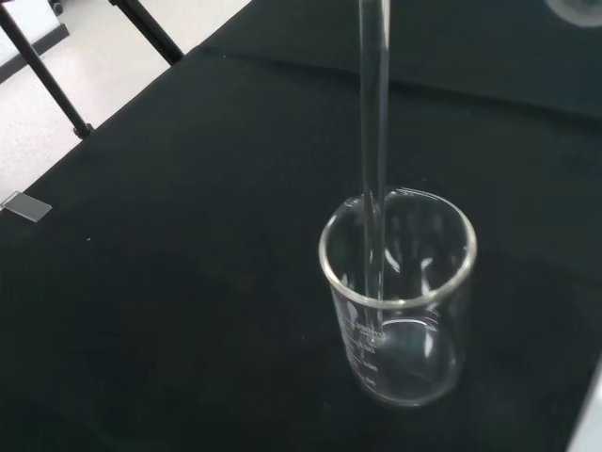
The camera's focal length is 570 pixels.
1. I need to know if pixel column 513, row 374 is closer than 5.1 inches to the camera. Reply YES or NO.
NO
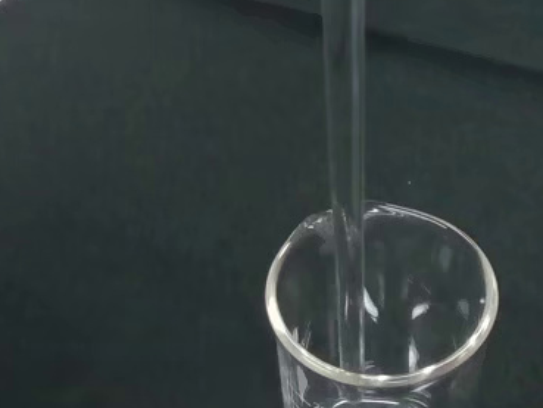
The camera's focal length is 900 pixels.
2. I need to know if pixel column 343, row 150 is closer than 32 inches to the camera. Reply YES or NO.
YES
